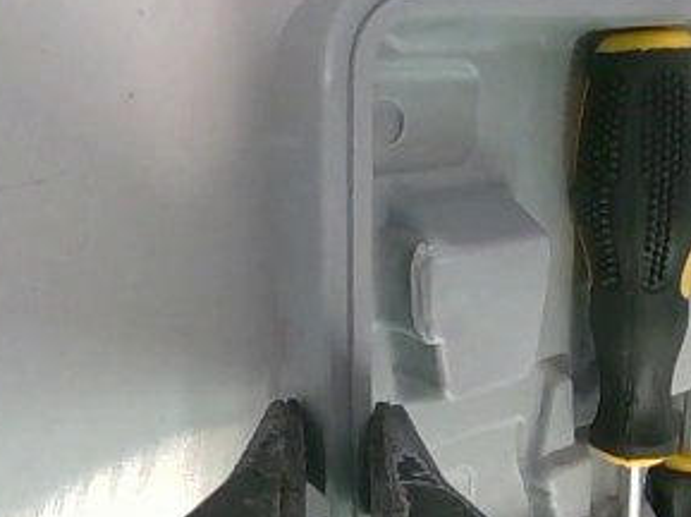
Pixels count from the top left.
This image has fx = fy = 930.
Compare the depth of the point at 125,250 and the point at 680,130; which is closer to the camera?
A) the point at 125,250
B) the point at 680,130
A)
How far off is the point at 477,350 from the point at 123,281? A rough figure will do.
6 centimeters
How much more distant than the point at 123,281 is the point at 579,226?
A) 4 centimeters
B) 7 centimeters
A)
